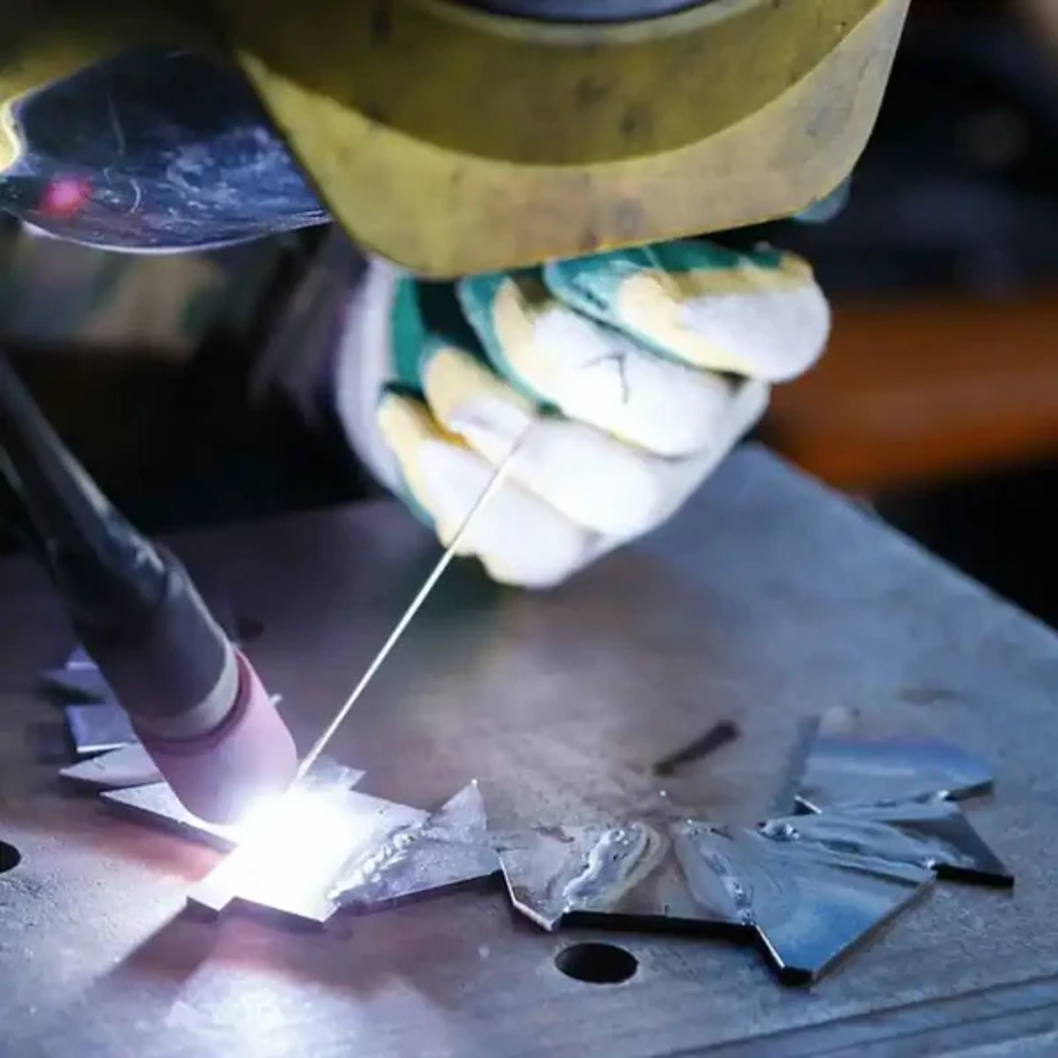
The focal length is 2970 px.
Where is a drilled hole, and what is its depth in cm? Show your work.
Location: (596, 963)
Edge pixels: (556, 960), (637, 967)
Size in the image = √((637 - 556)² + (967 - 960)²) = 81 px
Physical size ≈ 1.5 cm
Distance = focal length · physical size / size in the image = 2970 · 1.5 / 81 = 55.0 cm
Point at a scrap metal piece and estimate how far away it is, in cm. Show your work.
Location: (711, 887)
Edge pixels: (503, 863), (916, 898)
Size in the image = √((916 - 503)² + (898 - 863)²) = 414 px
Physical size ≈ 8.0 cm
Distance = focal length · physical size / size in the image = 2970 · 8.0 / 414 = 57.4 cm
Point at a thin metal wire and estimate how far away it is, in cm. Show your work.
Location: (415, 607)
Edge pixels: (298, 776), (531, 424)
Size in the image = √((531 - 298)² + (776 - 424)²) = 422 px
Physical size ≈ 9.9 cm
Distance = focal length · physical size / size in the image = 2970 · 9.9 / 422 = 69.7 cm
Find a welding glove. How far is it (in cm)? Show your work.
Location: (570, 392)
Edge pixels: (355, 445), (827, 325)
Size in the image = √((827 - 355)² + (445 - 325)²) = 487 px
Physical size ≈ 11.6 cm
Distance = focal length · physical size / size in the image = 2970 · 11.6 / 487 = 70.7 cm
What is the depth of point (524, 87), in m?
0.48
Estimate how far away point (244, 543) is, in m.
0.74
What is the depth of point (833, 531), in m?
0.77
